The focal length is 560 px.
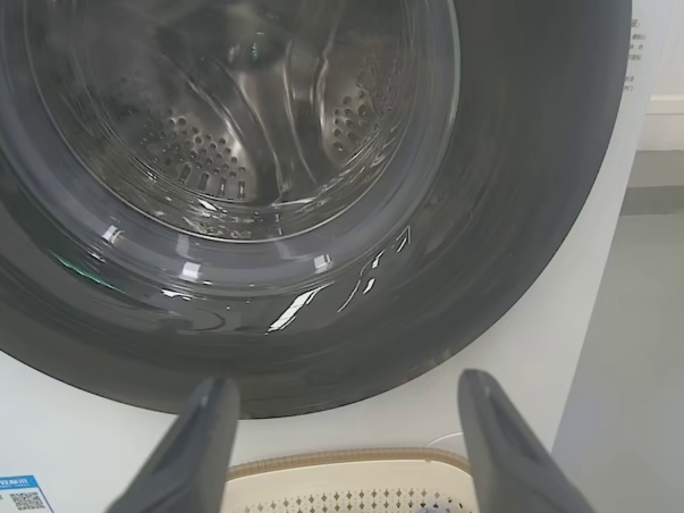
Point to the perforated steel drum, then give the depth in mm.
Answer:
(204,150), 424 mm

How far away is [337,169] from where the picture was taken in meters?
0.43

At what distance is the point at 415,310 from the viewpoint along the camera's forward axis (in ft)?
1.36

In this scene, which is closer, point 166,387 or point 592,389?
point 166,387

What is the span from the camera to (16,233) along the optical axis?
378mm

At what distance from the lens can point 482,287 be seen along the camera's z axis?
40.4 cm

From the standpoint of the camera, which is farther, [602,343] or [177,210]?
[602,343]

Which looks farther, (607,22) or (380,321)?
(380,321)

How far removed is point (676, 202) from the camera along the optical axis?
1284mm

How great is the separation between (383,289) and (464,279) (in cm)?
5.9

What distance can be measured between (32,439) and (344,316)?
0.973ft

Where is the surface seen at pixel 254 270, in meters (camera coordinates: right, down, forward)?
(-0.069, 0.012, 0.449)

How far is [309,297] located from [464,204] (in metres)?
0.13

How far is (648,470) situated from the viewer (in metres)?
0.65

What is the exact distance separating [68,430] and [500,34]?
45.4 cm

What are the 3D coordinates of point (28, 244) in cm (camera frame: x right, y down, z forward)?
(-20.7, -0.7, 38.2)

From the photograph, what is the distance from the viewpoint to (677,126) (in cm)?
142.3

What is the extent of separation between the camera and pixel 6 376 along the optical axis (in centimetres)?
44.9
